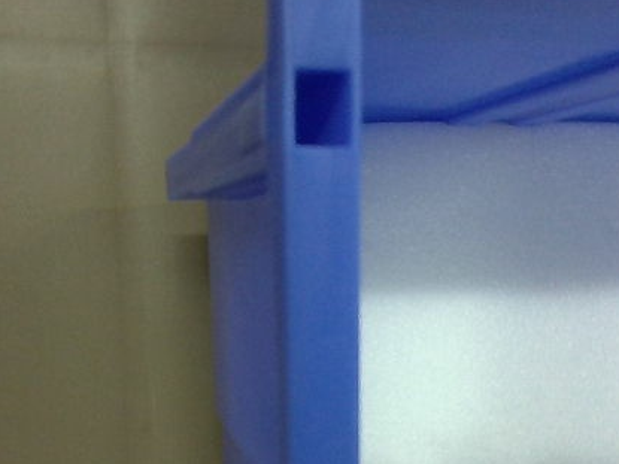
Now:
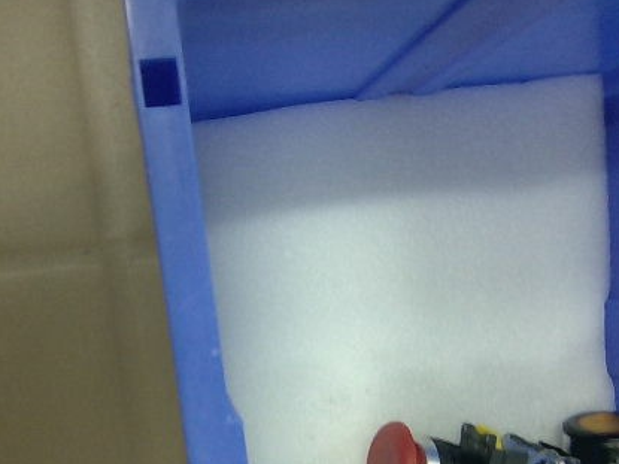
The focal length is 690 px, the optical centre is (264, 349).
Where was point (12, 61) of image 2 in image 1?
out of view
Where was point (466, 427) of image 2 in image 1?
moved
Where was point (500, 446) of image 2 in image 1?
moved
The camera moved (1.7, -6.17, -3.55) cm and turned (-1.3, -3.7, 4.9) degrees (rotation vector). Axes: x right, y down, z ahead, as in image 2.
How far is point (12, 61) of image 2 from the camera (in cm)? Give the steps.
Match in image 1: out of view, so can't triangulate
Estimated depth ~ 27.0 cm
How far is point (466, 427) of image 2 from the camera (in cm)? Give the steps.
Match in image 1: it moved, so can't triangulate
Estimated depth ~ 29.0 cm
